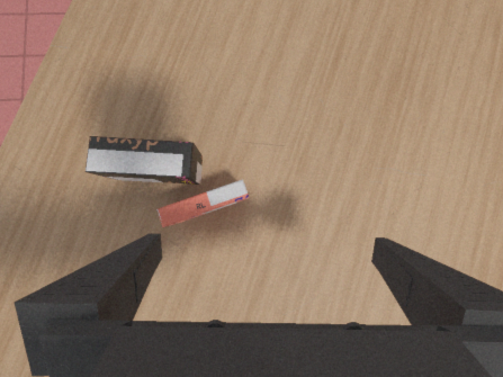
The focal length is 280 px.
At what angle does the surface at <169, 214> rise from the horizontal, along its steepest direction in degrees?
0°.
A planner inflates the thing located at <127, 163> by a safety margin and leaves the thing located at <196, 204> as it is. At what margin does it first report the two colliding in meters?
0.010 m.
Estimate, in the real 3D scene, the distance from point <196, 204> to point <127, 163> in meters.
0.046 m.
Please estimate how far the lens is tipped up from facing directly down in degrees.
5°.
